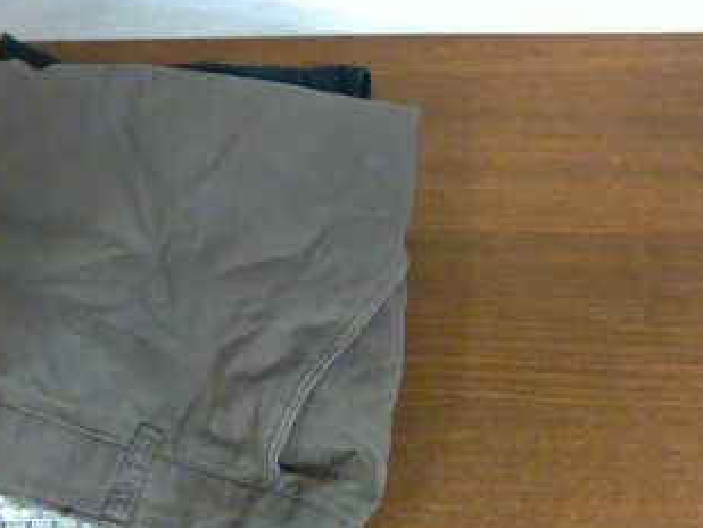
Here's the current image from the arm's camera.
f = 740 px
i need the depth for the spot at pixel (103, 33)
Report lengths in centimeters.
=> 51.7 centimeters
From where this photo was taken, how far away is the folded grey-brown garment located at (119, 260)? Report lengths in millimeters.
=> 356 millimeters
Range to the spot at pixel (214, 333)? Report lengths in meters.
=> 0.343 meters
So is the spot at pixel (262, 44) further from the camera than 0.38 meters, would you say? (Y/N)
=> Y
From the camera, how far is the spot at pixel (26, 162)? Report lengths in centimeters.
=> 36.6 centimeters
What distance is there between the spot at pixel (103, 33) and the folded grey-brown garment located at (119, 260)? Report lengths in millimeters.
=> 232 millimeters
